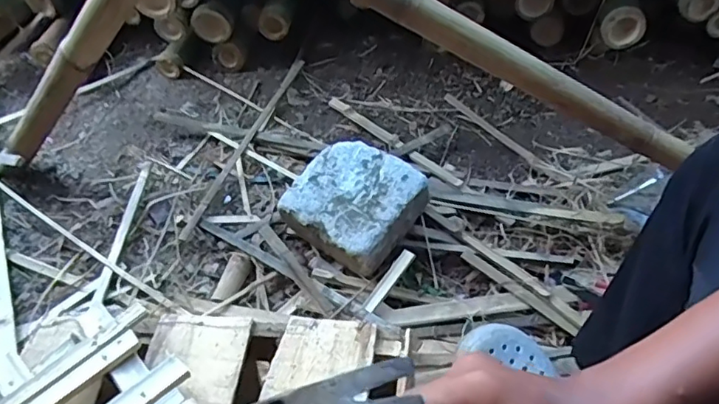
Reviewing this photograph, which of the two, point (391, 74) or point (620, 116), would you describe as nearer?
point (620, 116)

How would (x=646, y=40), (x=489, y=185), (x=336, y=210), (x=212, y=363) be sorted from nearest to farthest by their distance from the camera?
1. (x=212, y=363)
2. (x=336, y=210)
3. (x=489, y=185)
4. (x=646, y=40)

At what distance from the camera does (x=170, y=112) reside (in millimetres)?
1264

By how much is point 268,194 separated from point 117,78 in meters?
0.581

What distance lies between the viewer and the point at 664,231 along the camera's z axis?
527 millimetres

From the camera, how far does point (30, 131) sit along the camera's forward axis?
40.30 inches

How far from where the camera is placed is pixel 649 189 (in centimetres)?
96.1

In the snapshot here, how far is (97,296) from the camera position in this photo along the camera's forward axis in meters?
0.931

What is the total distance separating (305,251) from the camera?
1.002 meters

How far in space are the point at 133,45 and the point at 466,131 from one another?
0.887m

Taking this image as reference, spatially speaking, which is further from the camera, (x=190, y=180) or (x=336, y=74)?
(x=336, y=74)

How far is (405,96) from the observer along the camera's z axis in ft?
4.119

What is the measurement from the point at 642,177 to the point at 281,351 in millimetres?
792

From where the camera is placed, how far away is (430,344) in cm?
85.0

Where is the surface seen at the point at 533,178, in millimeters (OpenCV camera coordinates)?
(327, -45, 1058)

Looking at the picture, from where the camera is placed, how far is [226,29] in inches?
50.23

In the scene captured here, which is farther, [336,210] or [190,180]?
[190,180]

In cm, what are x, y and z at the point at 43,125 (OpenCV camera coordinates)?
(-56.4, -13.7, 100.6)

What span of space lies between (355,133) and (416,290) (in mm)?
414

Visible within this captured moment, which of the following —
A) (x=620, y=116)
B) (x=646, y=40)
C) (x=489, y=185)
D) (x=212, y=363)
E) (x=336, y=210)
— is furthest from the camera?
(x=646, y=40)

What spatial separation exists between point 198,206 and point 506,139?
621 millimetres

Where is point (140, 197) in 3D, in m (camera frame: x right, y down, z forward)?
(-0.421, -0.009, 1.082)

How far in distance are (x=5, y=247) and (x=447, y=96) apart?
89.8 centimetres
